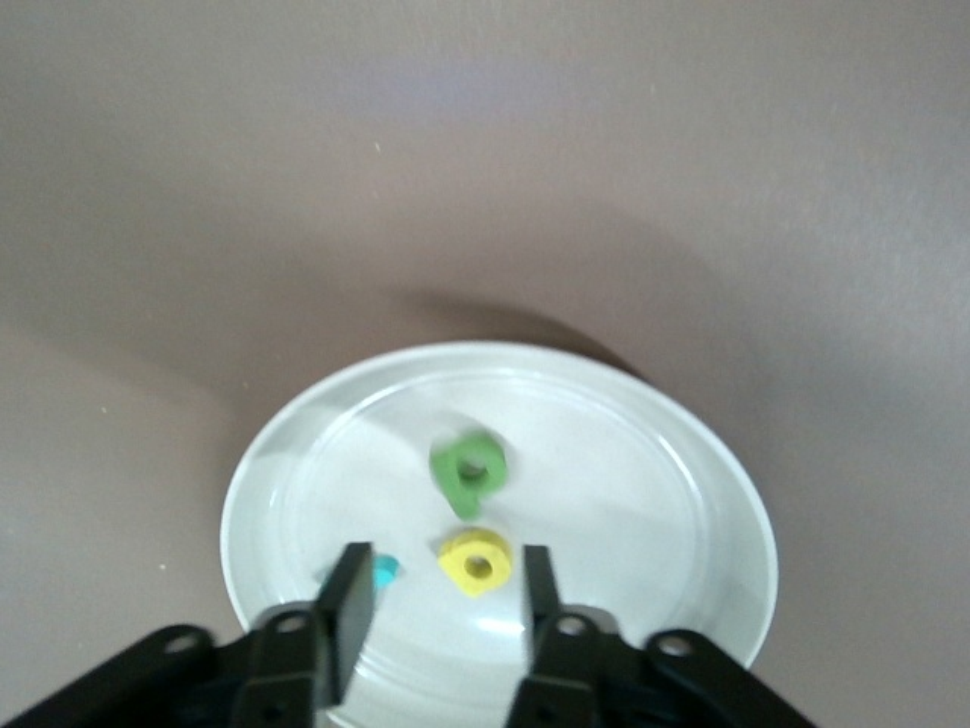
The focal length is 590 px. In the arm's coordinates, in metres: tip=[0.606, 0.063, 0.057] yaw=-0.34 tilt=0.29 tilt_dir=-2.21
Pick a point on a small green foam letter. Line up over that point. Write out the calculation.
Small green foam letter: pixel (467, 469)
Where the gripper would land: (469, 476)
Error right in the image ≈ -0.001 m
Error up in the image ≈ 0.002 m
Image right, in the arm's axes = (cos(yaw), sin(yaw)) = (cos(-0.34), sin(-0.34)) = (0.943, -0.333)
Image up, in the arm's axes = (-sin(yaw), cos(yaw)) = (0.333, 0.943)
Move = error right * image right + error up * image up = -0.001 * (0.943, -0.333) + 0.002 * (0.333, 0.943) = (0.000, 0.002) m
Target = tip + move = (0.606, 0.063) + (0.000, 0.002) = (0.606, 0.065) m
Length of the move = sqrt(0.000^2 + 0.002^2) = 0.002 m
Lined up already (within 0.02 m)? 0.002 < 0.02, so yes
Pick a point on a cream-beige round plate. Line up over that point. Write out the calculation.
Cream-beige round plate: pixel (669, 457)
Where the gripper would land: (469, 476)
Error right in the image ≈ 0.068 m
Error up in the image ≈ 0.014 m
Image right, in the arm's axes = (cos(yaw), sin(yaw)) = (cos(-0.34), sin(-0.34)) = (0.943, -0.333)
Image up, in the arm's axes = (-sin(yaw), cos(yaw)) = (0.333, 0.943)
Move = error right * image right + error up * image up = 0.068 * (0.943, -0.333) + 0.014 * (0.333, 0.943) = (0.069, -0.009) m
Target = tip + move = (0.606, 0.063) + (0.069, -0.009) = (0.675, 0.054) m
Length of the move = sqrt(0.069^2 + (-0.009)^2) = 0.070 m
Lined up already (within 0.02 m)? 0.070 >= 0.02, so no
